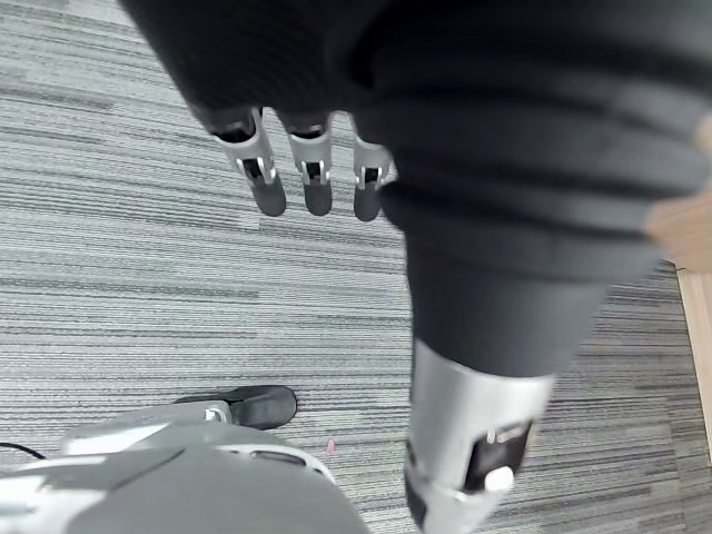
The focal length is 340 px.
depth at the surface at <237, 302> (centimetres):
59.1
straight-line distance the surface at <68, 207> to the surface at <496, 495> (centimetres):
72.2
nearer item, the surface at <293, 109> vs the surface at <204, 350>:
surface at <293, 109>
